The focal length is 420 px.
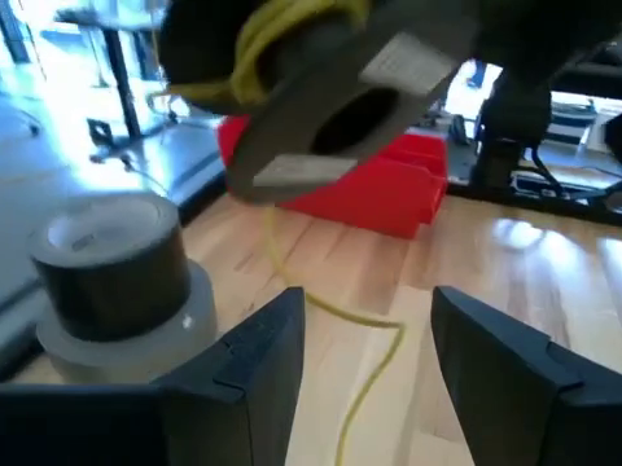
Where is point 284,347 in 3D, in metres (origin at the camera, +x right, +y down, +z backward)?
(-0.005, 0.022, -0.080)

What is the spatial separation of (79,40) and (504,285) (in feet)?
13.04

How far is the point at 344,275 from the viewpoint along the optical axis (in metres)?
0.47

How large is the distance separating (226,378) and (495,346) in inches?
1.74

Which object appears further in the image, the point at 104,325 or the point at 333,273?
the point at 333,273

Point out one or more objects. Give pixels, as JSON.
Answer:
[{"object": "yellow cord", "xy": [350, 317]}]

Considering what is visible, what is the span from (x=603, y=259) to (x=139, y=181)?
2.43 m

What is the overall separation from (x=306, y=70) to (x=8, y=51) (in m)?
4.60

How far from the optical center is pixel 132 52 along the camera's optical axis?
3294 millimetres

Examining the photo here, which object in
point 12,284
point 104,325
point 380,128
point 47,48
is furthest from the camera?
point 47,48

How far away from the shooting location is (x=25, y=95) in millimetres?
3584

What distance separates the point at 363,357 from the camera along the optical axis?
37.1 cm

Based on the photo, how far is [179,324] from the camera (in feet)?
1.09

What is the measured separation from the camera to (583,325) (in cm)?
40.8

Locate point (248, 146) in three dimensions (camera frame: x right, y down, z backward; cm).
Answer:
(-1.3, -1.9, -9.1)

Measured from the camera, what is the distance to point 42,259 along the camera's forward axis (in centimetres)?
28.1

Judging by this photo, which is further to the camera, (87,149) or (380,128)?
(87,149)

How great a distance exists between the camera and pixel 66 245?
11.94 inches
